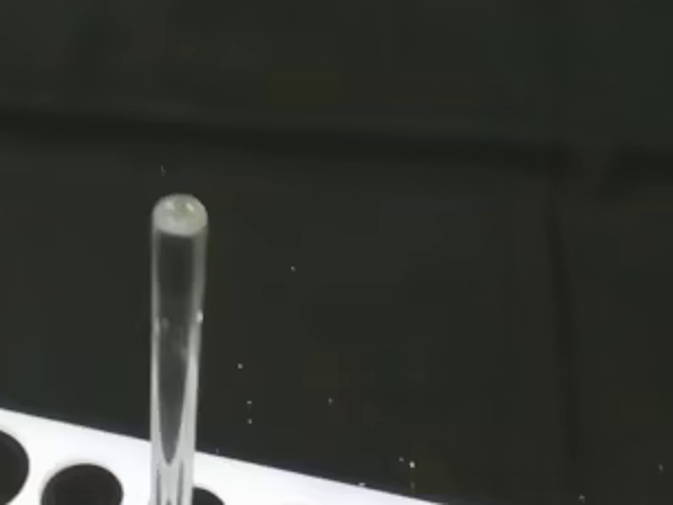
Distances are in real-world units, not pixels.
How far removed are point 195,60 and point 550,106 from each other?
15.3 centimetres

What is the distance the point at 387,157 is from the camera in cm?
56.0

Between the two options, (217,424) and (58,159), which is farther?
(58,159)

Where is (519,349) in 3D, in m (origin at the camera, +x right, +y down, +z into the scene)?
(0.066, 0.036, 0.498)

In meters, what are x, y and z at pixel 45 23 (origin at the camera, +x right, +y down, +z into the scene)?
(-0.131, -0.103, 0.602)

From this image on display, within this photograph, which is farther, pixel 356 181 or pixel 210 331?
pixel 356 181

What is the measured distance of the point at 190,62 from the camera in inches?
23.26

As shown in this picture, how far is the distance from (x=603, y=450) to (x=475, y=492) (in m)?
0.049

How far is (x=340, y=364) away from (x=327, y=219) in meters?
0.073

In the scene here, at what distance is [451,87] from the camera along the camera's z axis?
592 mm

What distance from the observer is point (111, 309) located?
1.620 feet

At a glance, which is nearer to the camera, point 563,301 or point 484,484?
point 484,484

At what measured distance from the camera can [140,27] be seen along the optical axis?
1.983 ft

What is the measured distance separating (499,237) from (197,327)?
1.111ft

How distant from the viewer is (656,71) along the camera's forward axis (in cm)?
60.9

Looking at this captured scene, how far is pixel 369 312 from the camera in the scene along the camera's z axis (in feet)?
1.654

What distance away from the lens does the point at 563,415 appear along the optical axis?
47.9cm

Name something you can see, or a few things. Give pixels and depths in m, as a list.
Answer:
- rod (177,428): 0.227 m
